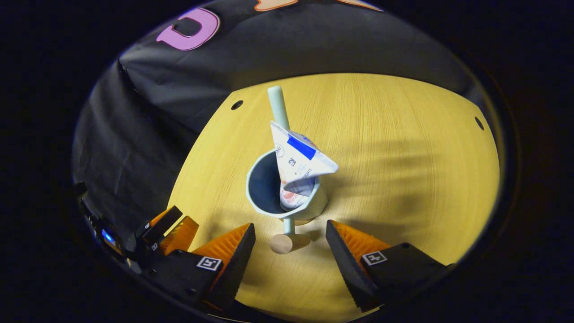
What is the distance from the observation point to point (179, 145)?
830 mm

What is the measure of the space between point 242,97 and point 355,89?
46.0 cm

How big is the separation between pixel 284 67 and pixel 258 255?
60.8cm

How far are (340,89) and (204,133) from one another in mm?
545

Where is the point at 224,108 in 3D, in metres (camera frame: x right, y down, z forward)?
(-0.284, -0.289, 0.557)

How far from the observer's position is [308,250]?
0.188 meters

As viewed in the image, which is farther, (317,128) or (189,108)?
(189,108)

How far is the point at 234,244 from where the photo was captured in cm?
9.3

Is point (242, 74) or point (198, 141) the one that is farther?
point (198, 141)

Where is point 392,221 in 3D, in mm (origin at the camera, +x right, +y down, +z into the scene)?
(161, 99, 161)

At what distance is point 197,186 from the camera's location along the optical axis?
37.1 cm

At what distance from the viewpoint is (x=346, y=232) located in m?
0.110

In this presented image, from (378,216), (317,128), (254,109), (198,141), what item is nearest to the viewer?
(378,216)

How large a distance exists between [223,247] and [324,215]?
16.7 centimetres

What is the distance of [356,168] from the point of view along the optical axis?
8.99 inches

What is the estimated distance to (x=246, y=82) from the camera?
0.498 m

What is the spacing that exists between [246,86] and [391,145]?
1.938 ft

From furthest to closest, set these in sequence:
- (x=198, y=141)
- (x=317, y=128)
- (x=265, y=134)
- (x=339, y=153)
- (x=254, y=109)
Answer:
1. (x=198, y=141)
2. (x=254, y=109)
3. (x=265, y=134)
4. (x=317, y=128)
5. (x=339, y=153)

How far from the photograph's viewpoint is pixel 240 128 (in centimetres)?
41.9

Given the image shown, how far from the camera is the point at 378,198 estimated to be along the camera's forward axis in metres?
0.189

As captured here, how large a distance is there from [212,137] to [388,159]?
1.762ft

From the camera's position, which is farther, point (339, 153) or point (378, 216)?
point (339, 153)

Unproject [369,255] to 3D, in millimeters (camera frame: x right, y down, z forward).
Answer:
(52, 65, 63)
